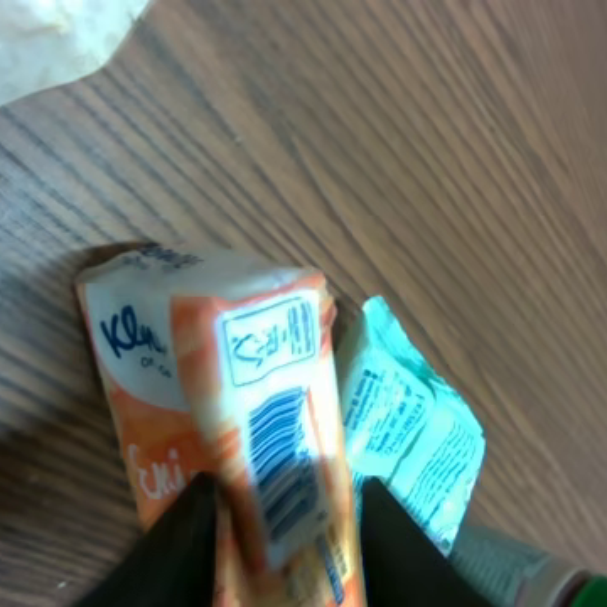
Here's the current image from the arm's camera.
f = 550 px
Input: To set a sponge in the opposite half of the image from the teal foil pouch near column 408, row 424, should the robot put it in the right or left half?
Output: left
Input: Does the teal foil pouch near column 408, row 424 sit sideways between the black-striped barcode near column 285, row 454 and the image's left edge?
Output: no
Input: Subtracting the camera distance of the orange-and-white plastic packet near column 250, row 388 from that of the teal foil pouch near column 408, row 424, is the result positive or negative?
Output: positive
